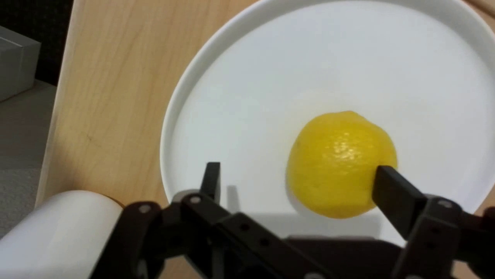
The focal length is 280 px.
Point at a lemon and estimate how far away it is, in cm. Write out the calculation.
Location: (342, 146)
Opposite edges: (314, 211), (365, 118)
Apparent size = sqrt((365 - 314)^2 + (211 - 118)^2) = 106 px
Real size: about 6.6 cm
Distance from the camera = focal length * real size / apparent size = 280 * 6.6 / 106 = 17.4 cm
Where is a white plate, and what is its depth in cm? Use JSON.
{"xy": [389, 59], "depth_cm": 19.1}
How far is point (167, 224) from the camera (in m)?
0.11
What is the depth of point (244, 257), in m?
0.08
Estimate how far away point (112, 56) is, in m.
0.19
